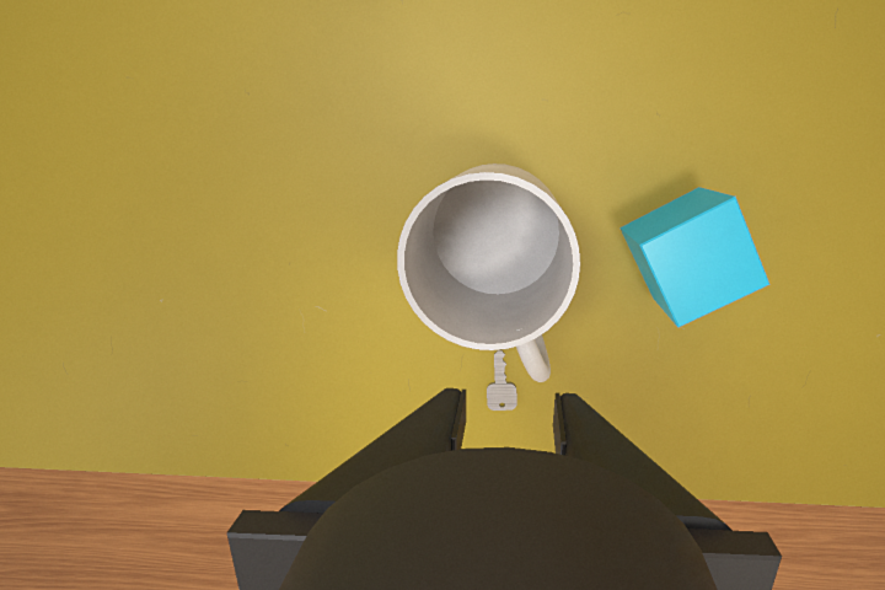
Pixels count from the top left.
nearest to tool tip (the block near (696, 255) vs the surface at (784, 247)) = block near (696, 255)
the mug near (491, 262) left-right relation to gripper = left
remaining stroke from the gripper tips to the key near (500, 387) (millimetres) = 159
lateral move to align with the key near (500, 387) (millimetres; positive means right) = -10
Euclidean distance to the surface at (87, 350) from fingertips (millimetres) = 331
